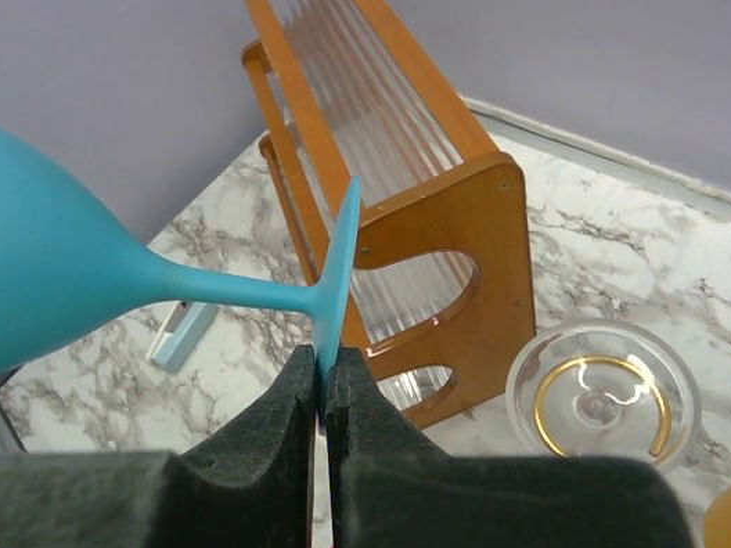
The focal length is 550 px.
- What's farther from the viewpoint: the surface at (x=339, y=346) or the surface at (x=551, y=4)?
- the surface at (x=551, y=4)
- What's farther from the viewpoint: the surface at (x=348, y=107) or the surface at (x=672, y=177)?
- the surface at (x=672, y=177)
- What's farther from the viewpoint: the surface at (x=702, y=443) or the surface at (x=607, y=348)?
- the surface at (x=702, y=443)
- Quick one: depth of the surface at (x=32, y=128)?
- approximately 676 mm
